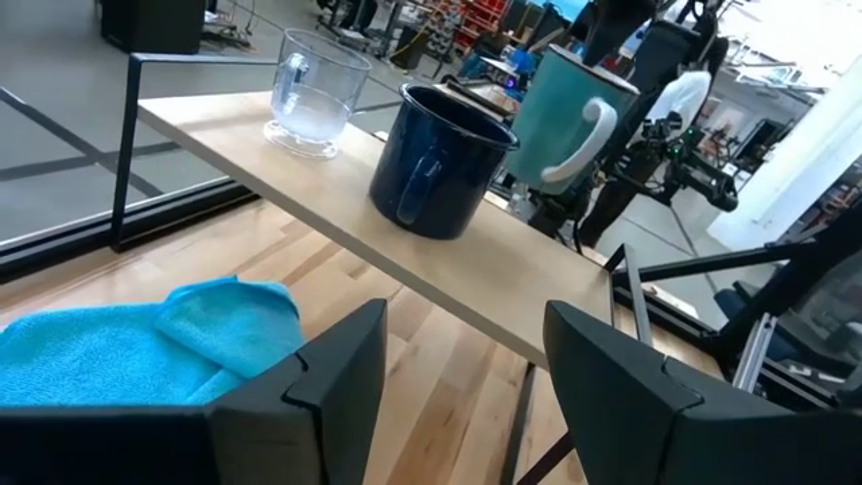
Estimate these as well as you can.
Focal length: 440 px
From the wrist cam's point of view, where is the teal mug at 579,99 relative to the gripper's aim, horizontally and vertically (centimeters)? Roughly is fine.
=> Right: 11 cm / up: 5 cm.
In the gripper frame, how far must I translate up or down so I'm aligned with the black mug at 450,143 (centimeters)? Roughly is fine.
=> Up: 2 cm.
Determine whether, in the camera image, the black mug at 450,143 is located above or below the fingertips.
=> Above.
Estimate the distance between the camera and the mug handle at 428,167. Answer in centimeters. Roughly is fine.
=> Around 30 cm.
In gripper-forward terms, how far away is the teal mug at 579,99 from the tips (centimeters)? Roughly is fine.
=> Around 29 cm.
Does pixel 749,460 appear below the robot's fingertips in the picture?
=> Yes.
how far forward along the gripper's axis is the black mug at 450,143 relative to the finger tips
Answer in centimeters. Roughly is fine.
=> Around 20 cm.
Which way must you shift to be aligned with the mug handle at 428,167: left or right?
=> Left.
